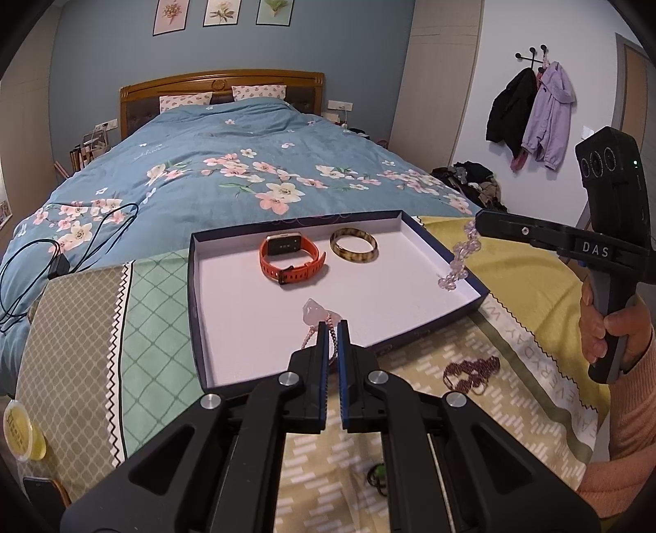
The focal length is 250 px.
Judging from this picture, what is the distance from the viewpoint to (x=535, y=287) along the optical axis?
322mm

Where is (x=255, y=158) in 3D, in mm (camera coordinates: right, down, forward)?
(-256, -358, 779)

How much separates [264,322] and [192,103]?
200.0cm

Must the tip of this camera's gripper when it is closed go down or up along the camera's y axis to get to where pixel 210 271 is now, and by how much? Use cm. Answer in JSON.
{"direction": "up", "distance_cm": 2.7}

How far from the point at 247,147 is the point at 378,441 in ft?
3.150

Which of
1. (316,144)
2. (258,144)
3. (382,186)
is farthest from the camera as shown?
(316,144)

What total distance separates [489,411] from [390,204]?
0.559m

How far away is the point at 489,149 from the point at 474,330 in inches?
72.85

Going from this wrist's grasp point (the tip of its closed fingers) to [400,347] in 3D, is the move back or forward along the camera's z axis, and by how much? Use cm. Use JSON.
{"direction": "forward", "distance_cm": 8.6}

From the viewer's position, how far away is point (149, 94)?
1.278m

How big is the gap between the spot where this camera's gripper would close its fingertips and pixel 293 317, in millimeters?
106

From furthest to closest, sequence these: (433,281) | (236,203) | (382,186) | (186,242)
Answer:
(382,186)
(236,203)
(186,242)
(433,281)

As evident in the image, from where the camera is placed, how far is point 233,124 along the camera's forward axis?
129.0 centimetres

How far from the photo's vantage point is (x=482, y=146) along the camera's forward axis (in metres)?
1.525

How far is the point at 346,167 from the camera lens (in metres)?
0.919

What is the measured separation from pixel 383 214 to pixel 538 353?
295 mm

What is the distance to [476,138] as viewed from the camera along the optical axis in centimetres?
154.9

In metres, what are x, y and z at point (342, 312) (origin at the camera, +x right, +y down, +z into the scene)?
(0.011, 0.047, 0.243)

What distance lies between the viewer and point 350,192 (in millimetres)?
675

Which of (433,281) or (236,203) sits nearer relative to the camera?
(433,281)

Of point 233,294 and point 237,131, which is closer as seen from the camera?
point 233,294

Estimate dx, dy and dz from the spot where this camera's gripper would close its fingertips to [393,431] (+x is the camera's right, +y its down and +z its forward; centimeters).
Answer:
(1.7, 1.1, -7.4)

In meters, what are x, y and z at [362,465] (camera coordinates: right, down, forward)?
(0.022, 0.140, 0.133)

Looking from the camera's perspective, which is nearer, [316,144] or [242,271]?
[242,271]

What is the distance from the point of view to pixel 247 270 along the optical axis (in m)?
0.267

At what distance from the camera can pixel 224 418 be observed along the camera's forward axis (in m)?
0.063

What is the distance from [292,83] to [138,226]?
198.9cm
